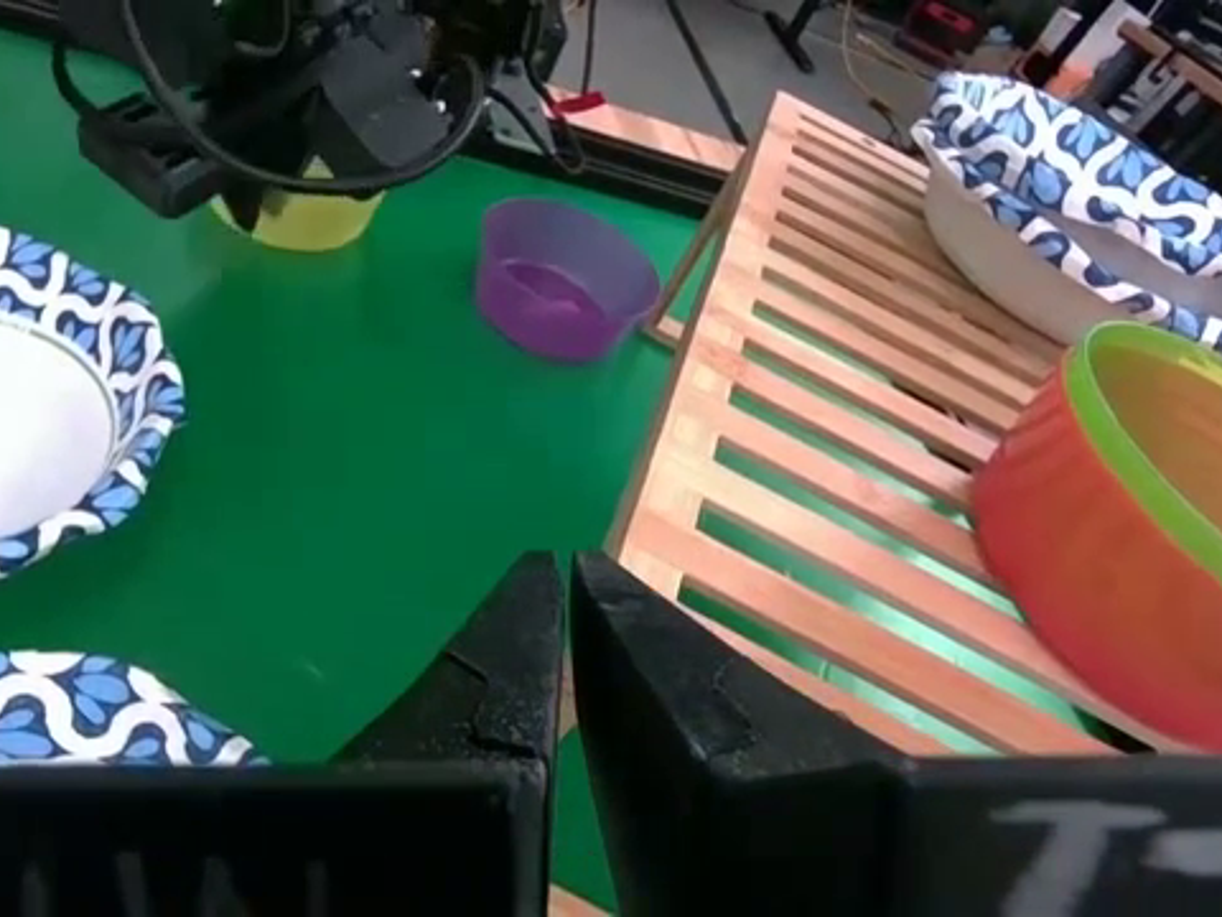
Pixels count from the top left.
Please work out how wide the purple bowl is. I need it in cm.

approx. 11 centimetres

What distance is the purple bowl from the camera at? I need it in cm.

approx. 56 centimetres

